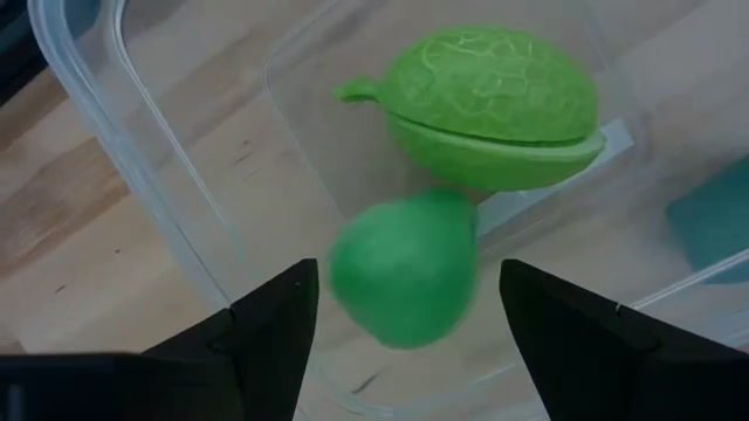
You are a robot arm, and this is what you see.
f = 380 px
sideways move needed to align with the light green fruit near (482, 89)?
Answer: right by 1.9 centimetres
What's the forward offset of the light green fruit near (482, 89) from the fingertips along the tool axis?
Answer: approximately 1.4 centimetres
